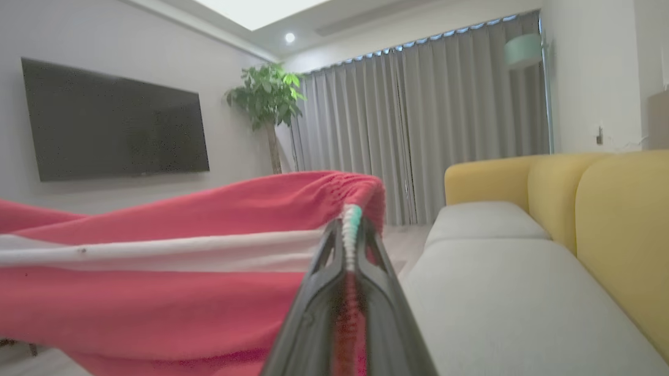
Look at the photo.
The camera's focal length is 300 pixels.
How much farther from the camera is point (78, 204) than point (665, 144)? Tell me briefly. That's about 90.2 centimetres.
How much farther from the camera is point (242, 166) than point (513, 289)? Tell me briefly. That's about 251.7 centimetres.
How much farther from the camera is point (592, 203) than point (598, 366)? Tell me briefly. That's about 50.3 centimetres.
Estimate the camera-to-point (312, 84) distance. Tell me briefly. The camera is 396.3 centimetres from point (312, 84).
